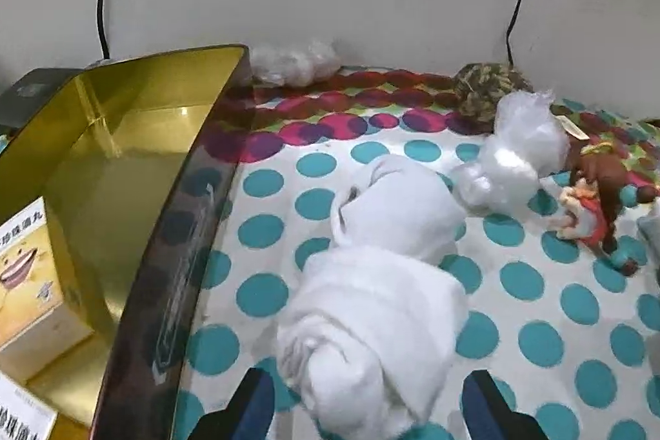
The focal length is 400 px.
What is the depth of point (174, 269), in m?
0.146
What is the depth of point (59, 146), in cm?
22.4
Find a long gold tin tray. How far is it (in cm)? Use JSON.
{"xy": [128, 151], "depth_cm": 24.0}
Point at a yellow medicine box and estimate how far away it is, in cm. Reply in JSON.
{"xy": [35, 311], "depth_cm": 12.6}
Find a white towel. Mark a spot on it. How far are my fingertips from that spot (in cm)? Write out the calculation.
Where the fingertips would meet: at (366, 372), depth ≈ 13.1 cm
White towel: at (368, 331), depth ≈ 11.8 cm
Ahead = object depth − fingertip depth = 11.8 − 13.1 = -1.3 cm
Right of the fingertips ≈ 0.1 cm
Down from the fingertips ≈ -1.6 cm
Distance = √(ahead² + right² + down²) = √((-1.3)² + 0.1² + (-1.6)²) = 2.1 cm
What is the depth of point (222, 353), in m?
0.162
